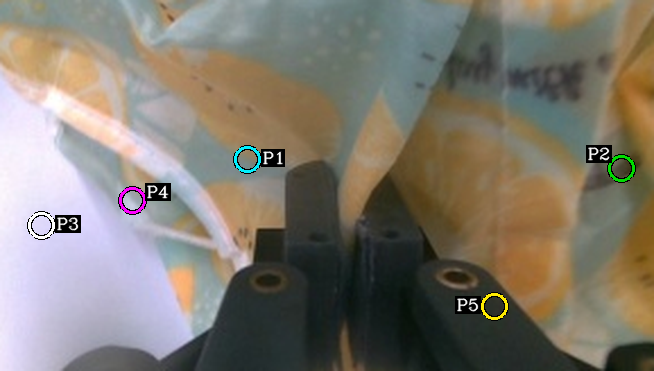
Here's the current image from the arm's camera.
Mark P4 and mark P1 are 6.5 cm apart.
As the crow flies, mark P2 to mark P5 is 6.0 cm.
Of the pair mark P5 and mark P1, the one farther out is mark P1.
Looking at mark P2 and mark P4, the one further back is mark P4.
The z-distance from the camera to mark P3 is 18.6 cm.
